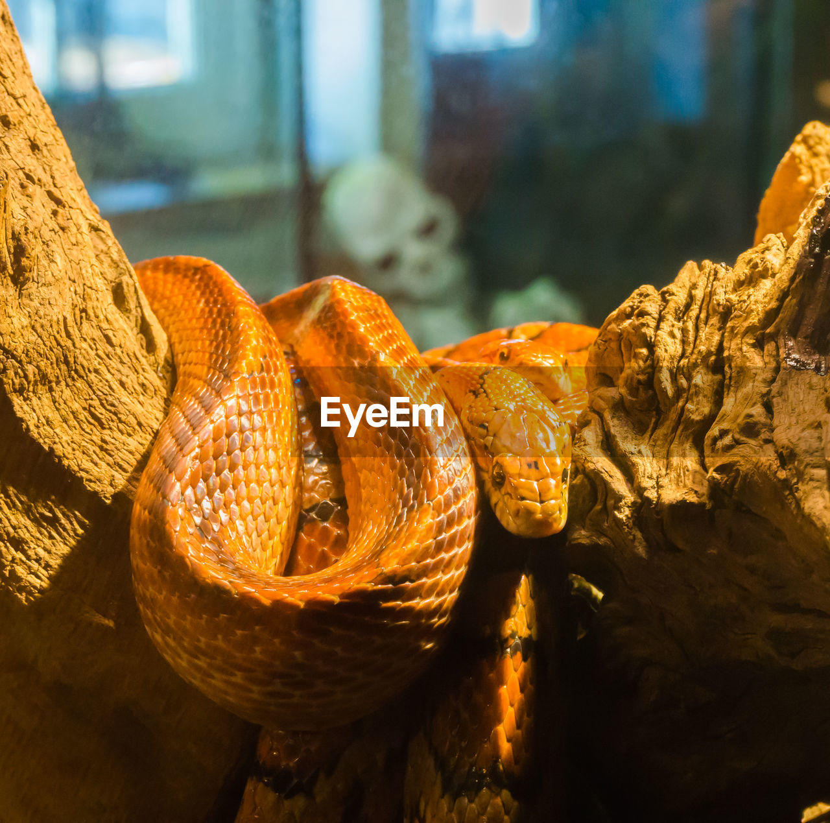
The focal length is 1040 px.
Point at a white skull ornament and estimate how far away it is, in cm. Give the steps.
Pixel: (401, 244)
Edge pixels: (351, 163), (457, 335)
Size in pixels = sqrt((457 - 351)^2 + (335 - 163)^2) = 202 px
Real size: about 10.0 cm
Depth = focal length * real size / size in pixels = 1040 * 10.0 / 202 = 51.5 cm
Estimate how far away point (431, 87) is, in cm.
47.6
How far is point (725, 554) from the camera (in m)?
0.21
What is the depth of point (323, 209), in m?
0.49
